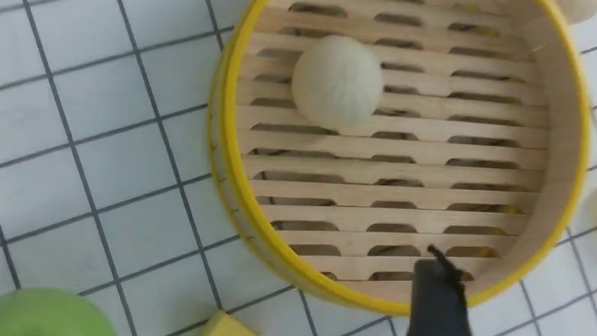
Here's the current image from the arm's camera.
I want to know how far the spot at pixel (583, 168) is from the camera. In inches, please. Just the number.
15.4

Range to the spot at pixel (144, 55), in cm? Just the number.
39.1

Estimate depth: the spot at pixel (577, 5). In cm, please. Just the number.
44.3

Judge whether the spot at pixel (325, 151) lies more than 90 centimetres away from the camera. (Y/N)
N

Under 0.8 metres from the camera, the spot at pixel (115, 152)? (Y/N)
Y

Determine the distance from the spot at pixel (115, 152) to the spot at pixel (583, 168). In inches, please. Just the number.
10.6

